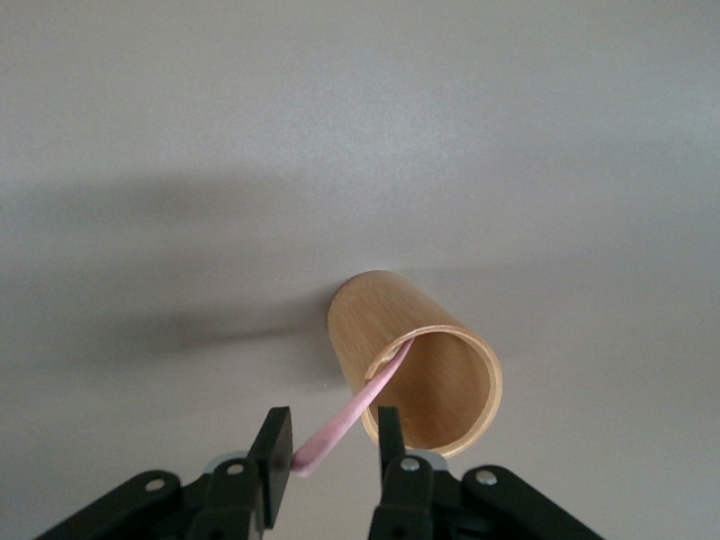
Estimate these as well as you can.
Operator: Which one is more in the foreground, the point at 6,290 or the point at 163,447?
Robot: point at 6,290
Operator: Does the point at 692,353 appear closer to the camera than the point at 482,268 in this picture?
Robot: No.
Operator: Guess how far the point at 48,356 is from the lens. [m] Round it. Number only.
Robot: 0.31
Operator: Please report the distance between the lens and the point at 46,444. [m] Round it. Number only.
Robot: 0.33
